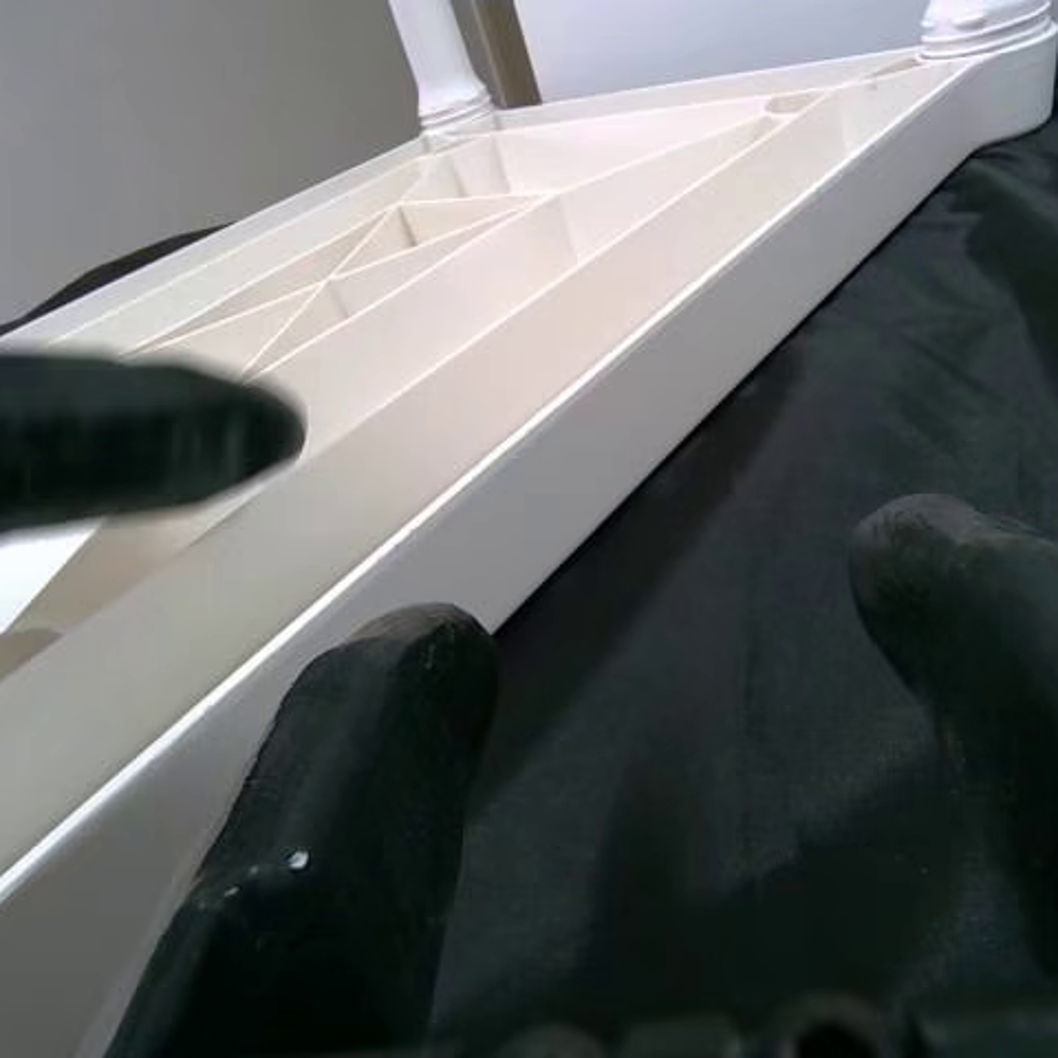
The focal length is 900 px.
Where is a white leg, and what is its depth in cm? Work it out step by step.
Position in the image: (455, 98)
Opposite edges: (411, 67), (466, 52)
Size in the image = sqrt((466 - 411)^2 + (67 - 52)^2) = 57 px
True size: about 3.8 cm
Distance from the camera = focal length * true size / size in the image = 900 * 3.8 / 57 = 60.0 cm
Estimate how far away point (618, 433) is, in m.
0.20
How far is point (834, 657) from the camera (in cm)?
17.1
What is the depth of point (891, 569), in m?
0.09
